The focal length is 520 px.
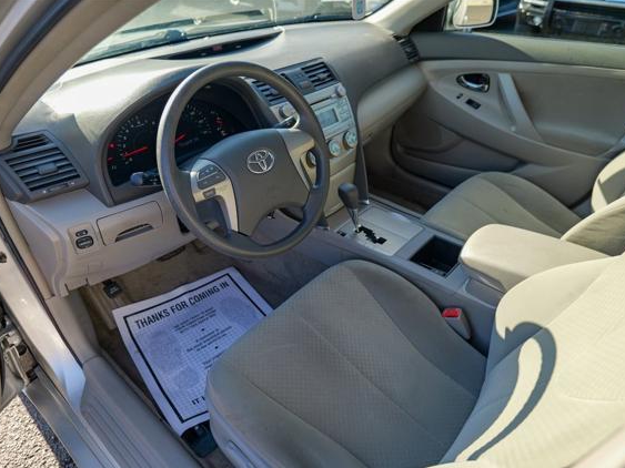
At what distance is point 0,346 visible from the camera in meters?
1.32

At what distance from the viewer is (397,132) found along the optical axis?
8.14 ft

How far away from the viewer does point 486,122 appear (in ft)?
7.11

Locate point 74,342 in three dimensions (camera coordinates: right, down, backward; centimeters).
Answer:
(-69, 31, -152)

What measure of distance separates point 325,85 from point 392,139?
0.75 meters

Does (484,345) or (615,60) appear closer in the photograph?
(484,345)

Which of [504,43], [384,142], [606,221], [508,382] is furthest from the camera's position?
[384,142]

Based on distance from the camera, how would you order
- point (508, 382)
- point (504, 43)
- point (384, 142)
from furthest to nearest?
1. point (384, 142)
2. point (504, 43)
3. point (508, 382)

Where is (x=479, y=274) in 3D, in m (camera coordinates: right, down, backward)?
(0.43, 0.10, -1.33)

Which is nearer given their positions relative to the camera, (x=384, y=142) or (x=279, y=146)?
(x=279, y=146)

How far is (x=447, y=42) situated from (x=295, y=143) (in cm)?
122

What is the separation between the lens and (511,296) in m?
1.17

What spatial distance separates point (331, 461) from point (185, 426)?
0.59 metres

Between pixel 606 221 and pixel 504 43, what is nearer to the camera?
pixel 606 221

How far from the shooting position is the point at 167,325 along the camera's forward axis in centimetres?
175

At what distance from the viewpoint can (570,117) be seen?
2011 millimetres

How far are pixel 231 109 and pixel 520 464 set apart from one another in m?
1.30

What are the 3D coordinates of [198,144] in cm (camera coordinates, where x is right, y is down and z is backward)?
(-34, -27, -157)

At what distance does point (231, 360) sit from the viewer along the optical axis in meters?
1.17

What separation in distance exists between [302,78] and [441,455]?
1248 mm

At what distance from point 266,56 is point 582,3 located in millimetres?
1229

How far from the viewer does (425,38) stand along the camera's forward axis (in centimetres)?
227

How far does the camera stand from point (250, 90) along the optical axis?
5.02 ft
